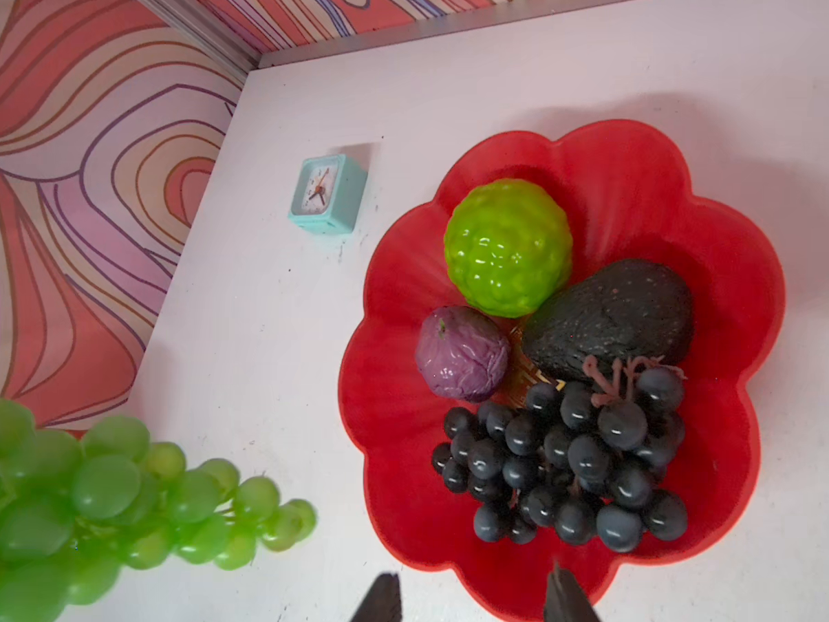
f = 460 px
Query: How much jaw opening does the bumpy lime-green ball require?
Options: 7.2 cm | 12.4 cm | 36.5 cm | 21.3 cm
Result: 7.2 cm
Query: Distance of the bumpy lime-green ball from the lens?
Options: 53.1 cm | 17.7 cm | 25.5 cm | 36.8 cm
Result: 25.5 cm
Query: What is the Euclidean distance between the scalloped glossy red plastic bowl at (731, 257) and the bumpy lime-green ball at (508, 247)?
Options: 11.0 cm | 28.9 cm | 46.9 cm | 17.9 cm
Result: 11.0 cm
Query: How far is the scalloped glossy red plastic bowl from where the picture was taken?
Options: 21.8 cm | 32.0 cm
Result: 21.8 cm
